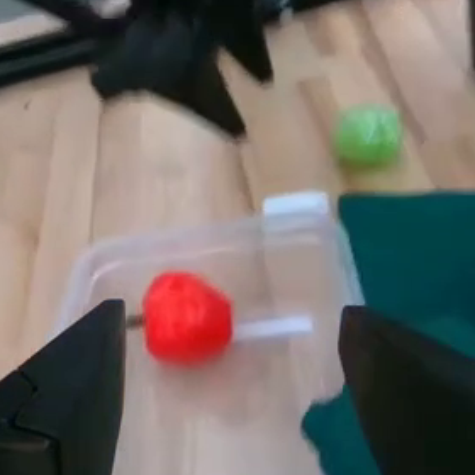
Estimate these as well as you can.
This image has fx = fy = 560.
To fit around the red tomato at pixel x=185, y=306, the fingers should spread five centimetres.
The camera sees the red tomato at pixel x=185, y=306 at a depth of thirty-three centimetres.
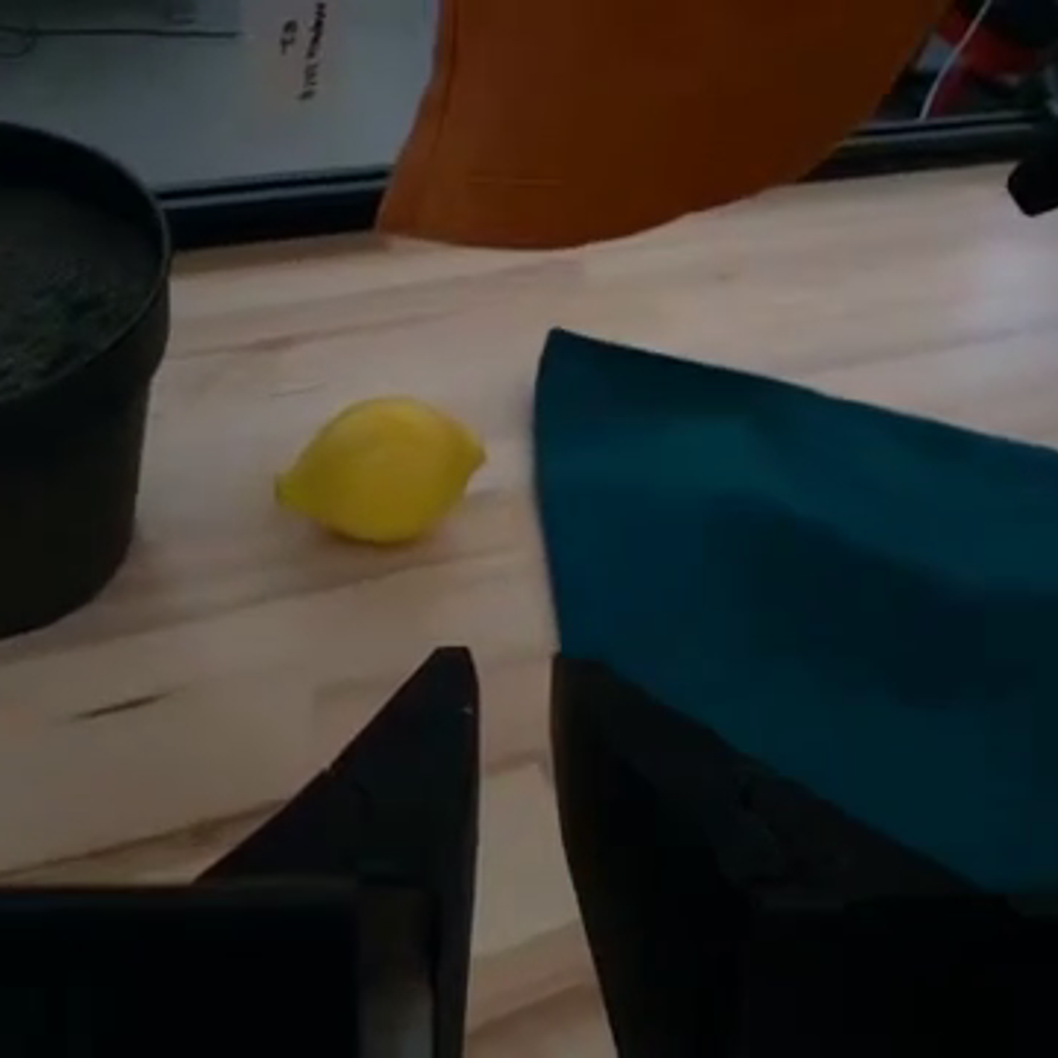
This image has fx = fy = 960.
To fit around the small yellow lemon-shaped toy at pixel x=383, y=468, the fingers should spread four centimetres.
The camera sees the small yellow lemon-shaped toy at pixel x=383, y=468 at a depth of twenty-eight centimetres.
